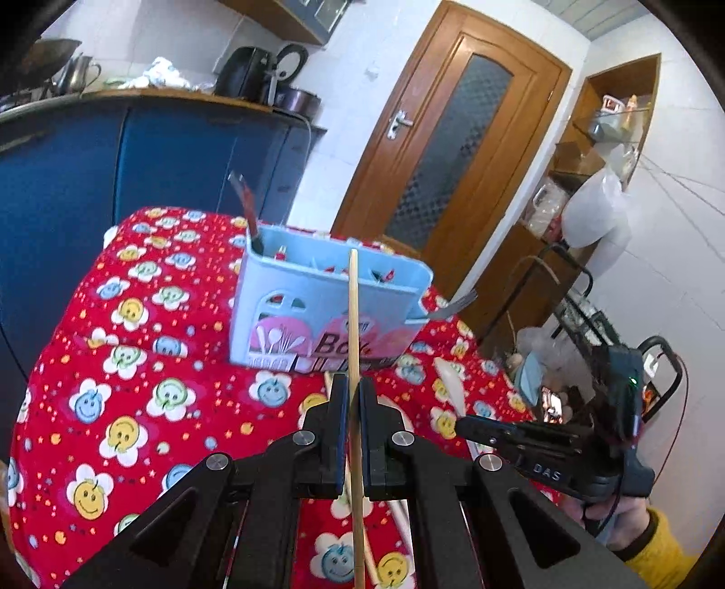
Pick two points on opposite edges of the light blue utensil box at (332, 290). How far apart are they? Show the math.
Real span ≈ 12.4 cm
Opposite edges: (323, 370), (339, 241)
Span in pixels = √((339 − 323)² + (370 − 241)²) = 130 px
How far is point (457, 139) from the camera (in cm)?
125.0
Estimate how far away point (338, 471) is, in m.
0.07
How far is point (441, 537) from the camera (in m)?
0.04
